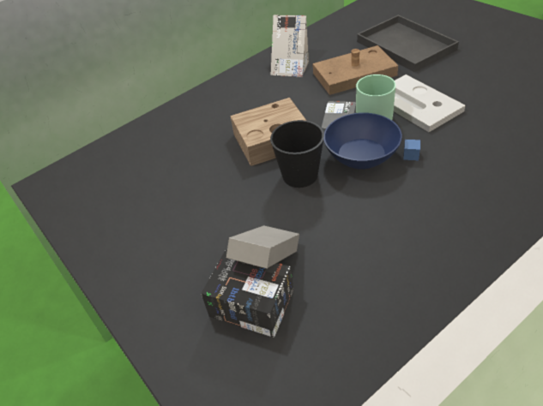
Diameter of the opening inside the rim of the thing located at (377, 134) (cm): 12.2
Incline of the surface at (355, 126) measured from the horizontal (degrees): 57
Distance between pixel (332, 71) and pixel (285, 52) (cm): 11.3
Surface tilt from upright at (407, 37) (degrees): 90
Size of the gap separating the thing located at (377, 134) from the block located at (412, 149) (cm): 1.2
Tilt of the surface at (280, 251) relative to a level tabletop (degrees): 90
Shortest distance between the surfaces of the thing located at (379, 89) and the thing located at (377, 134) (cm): 1.0
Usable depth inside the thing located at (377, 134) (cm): 3.9
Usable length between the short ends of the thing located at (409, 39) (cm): 16.8
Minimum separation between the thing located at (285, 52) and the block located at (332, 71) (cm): 2.0
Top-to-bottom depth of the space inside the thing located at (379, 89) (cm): 6.9
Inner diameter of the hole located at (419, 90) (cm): 2.7
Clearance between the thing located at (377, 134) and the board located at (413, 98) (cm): 7.0
